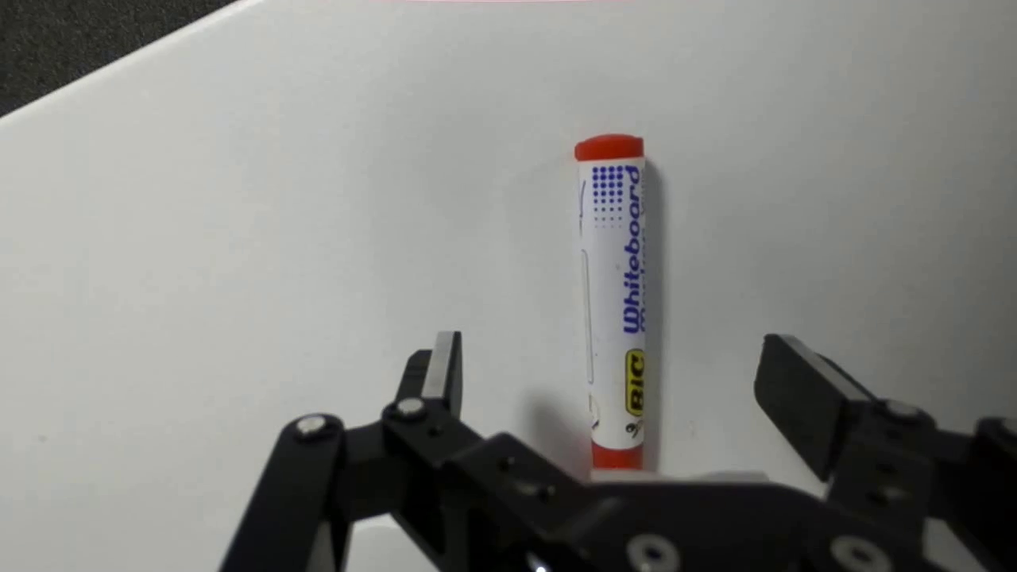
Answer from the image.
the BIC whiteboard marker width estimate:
18 millimeters
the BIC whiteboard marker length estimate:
109 millimeters
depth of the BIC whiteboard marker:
172 millimeters
